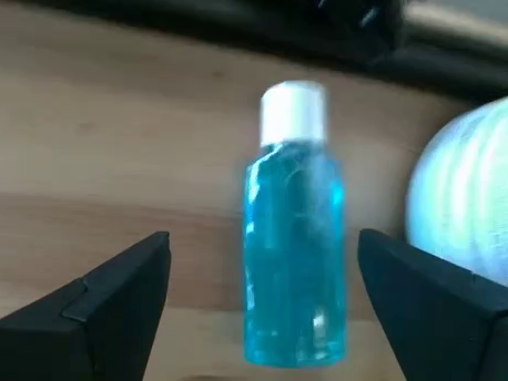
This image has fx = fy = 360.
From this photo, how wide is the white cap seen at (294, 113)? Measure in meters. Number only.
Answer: 0.020
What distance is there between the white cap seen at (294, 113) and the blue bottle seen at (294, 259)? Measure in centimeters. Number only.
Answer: 4.4
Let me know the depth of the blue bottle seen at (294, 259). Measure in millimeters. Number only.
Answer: 106
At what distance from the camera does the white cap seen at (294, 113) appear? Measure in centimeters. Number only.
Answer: 10.8
